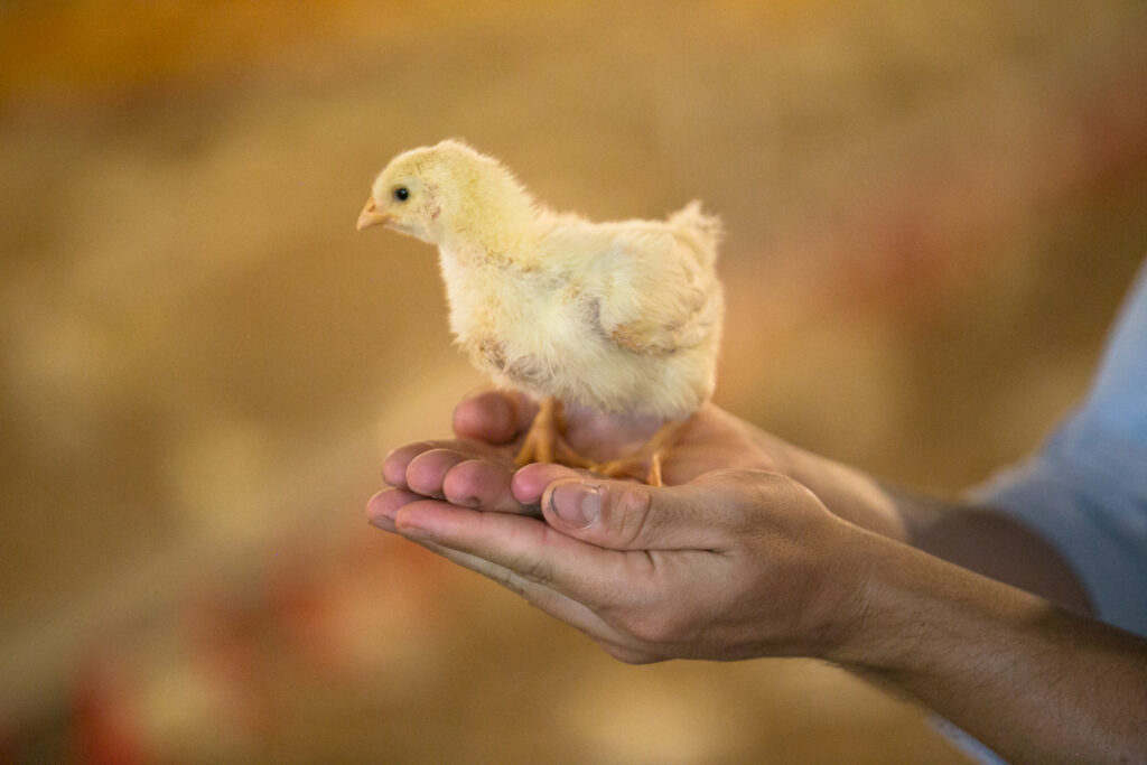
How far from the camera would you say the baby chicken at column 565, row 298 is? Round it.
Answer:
about 0.40 m
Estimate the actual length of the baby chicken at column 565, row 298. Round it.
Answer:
about 0.14 m
